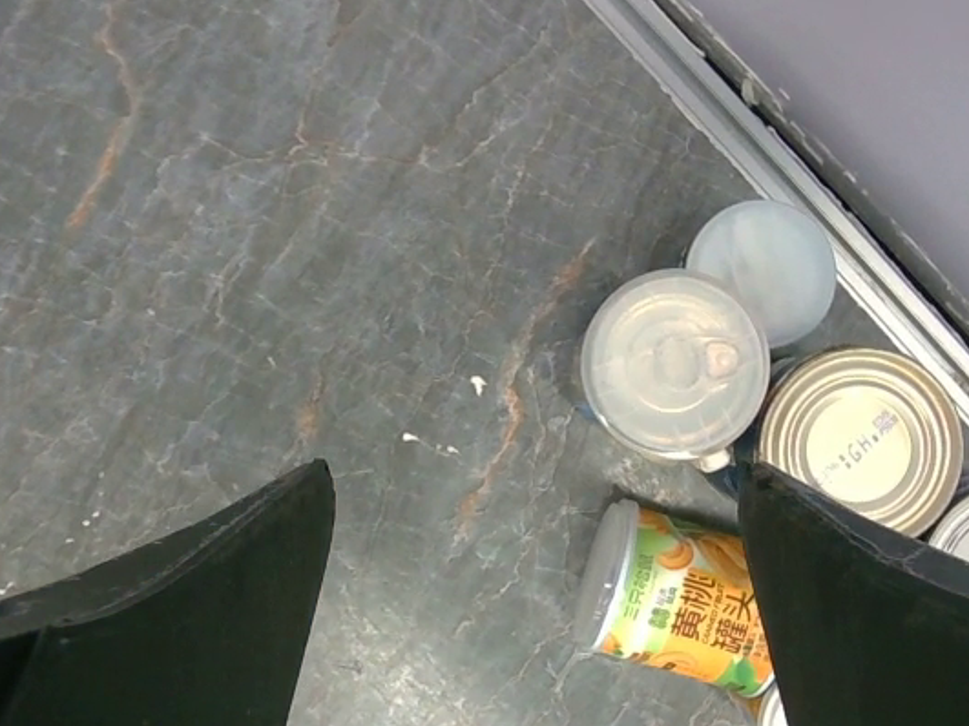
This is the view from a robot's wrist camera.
> nearest to the jaws — the white lid seen at (674, 369) or the silver-topped can seen at (860, 424)?
white lid
